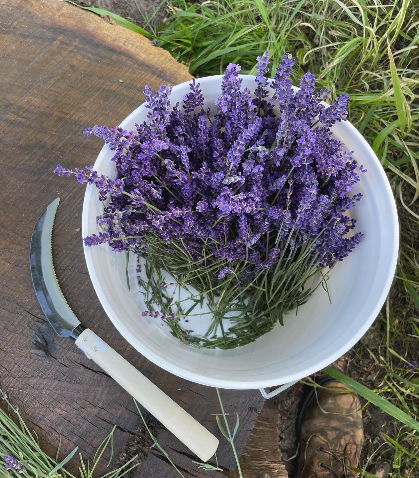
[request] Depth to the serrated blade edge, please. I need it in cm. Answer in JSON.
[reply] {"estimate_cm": 57.8}
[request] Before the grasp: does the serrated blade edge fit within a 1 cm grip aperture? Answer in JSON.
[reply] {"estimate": false}
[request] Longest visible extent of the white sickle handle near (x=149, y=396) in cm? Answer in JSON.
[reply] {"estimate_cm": 18.9}
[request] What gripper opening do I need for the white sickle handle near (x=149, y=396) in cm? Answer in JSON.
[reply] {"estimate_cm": 2.5}
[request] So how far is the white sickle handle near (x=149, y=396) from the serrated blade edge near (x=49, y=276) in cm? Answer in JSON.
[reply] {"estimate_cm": 17.3}
